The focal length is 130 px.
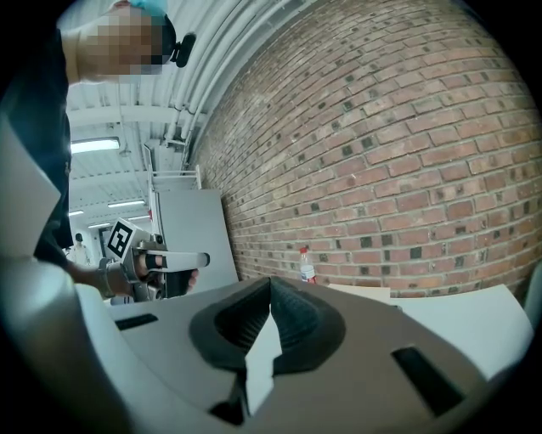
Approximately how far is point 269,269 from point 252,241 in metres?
0.238

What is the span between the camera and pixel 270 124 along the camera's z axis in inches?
25.64

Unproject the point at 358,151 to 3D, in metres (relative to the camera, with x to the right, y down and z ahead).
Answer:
(0.319, -0.239, 0.386)

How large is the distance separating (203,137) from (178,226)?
54.16 inches

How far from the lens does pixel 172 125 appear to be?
114.1 centimetres

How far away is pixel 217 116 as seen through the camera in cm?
112.8

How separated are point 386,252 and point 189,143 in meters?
2.384

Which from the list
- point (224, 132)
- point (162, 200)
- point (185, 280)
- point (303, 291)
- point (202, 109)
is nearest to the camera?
point (303, 291)

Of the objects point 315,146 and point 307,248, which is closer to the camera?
point 315,146

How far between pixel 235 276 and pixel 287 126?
117.9cm

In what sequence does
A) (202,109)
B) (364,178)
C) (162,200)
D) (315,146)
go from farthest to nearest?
1. (202,109)
2. (162,200)
3. (315,146)
4. (364,178)

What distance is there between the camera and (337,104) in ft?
1.270

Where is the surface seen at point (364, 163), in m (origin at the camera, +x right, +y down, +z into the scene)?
(0.336, -0.191, 0.380)

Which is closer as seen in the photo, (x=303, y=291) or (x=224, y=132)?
(x=303, y=291)

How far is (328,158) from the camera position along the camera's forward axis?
473mm

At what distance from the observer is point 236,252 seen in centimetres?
115.4

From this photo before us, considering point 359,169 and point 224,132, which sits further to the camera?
point 224,132

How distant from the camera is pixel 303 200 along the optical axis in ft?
1.935

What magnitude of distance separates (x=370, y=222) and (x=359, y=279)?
243 mm

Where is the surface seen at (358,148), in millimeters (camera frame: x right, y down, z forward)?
(319, -252, 383)

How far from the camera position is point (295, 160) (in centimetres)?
58.5

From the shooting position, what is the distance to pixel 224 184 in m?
1.141

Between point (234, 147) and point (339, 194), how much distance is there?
88.9 centimetres
